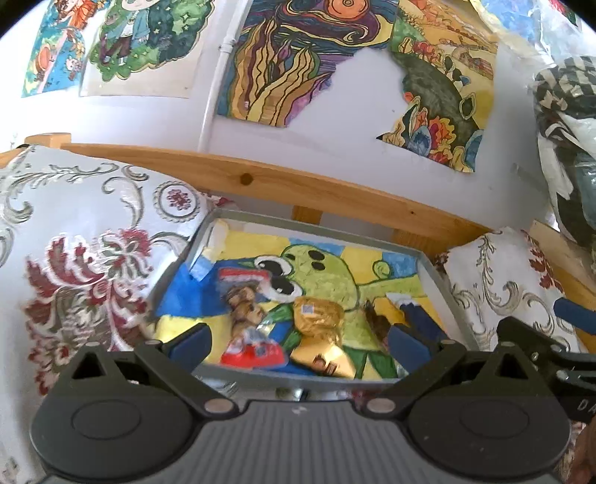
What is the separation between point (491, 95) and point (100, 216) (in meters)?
0.727

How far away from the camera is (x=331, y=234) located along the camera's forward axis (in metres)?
0.429

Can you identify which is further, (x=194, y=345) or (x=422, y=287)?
(x=422, y=287)

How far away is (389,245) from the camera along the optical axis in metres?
0.443

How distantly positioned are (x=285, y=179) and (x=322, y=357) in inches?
10.78

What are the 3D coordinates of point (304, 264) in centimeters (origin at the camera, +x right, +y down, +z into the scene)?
(0.5, 0.8, 39.0)

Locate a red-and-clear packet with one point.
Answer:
[246, 317]

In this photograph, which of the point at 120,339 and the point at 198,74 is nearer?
the point at 120,339

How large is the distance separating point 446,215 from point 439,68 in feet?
0.976

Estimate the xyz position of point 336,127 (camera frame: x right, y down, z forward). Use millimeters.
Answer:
(64, -232, 445)

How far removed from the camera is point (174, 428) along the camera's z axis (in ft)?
0.157

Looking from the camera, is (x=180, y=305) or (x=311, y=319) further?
(x=311, y=319)

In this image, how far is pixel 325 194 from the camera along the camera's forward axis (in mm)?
429

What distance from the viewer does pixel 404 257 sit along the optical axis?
1.476 feet

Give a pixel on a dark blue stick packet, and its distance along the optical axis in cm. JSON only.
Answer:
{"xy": [414, 309], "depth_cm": 34.2}

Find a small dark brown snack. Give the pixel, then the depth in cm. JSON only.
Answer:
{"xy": [376, 322], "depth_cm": 31.7}

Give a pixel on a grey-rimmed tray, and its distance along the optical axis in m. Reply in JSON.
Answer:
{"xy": [209, 231], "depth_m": 0.366}

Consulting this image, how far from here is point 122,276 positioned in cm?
23.2

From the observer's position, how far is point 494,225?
0.555 metres

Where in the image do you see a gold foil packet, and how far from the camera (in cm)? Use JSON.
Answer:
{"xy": [320, 328], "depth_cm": 28.5}

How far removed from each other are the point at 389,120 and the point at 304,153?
17.1 cm

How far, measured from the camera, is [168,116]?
0.404 m

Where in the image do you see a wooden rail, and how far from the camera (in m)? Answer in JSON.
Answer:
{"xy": [298, 186], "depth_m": 0.421}
